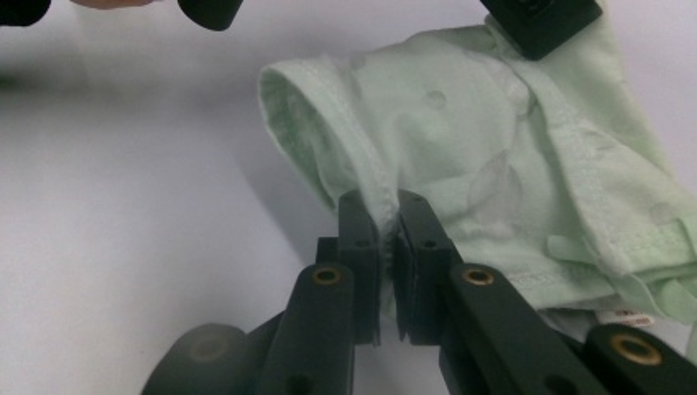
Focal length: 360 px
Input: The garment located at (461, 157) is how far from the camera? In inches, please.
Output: 3.9 in.
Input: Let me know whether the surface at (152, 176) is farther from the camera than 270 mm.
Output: No.
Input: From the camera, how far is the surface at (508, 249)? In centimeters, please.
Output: 9.5 cm.
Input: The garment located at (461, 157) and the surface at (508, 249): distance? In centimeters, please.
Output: 2.8 cm.
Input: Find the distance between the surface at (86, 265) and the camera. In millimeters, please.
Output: 138 mm.
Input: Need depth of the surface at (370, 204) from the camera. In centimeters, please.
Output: 9.2 cm.
